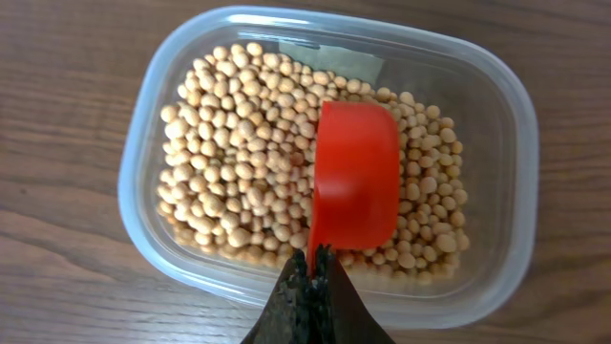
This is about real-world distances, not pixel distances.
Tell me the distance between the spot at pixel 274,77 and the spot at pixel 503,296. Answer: 4.9 in
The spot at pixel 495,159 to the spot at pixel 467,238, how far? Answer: 1.5 in
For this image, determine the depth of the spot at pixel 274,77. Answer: 5.5 in
